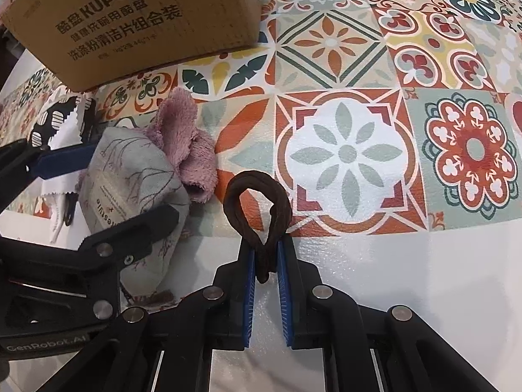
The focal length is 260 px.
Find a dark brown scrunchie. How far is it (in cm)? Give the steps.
Pixel: (257, 181)
Edge pixels: (239, 234), (290, 208)
Size in the image = sqrt((290 - 239)^2 + (234 - 208)^2) = 57 px
True size: about 2.5 cm
Distance from the camera = focal length * true size / size in the image = 260 * 2.5 / 57 = 11.4 cm
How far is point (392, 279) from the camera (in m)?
0.119
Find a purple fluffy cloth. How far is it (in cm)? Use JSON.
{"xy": [187, 147], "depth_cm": 15.0}
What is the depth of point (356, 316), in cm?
6.5
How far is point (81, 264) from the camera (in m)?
0.076
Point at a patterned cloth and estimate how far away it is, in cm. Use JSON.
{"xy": [398, 101], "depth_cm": 15.4}
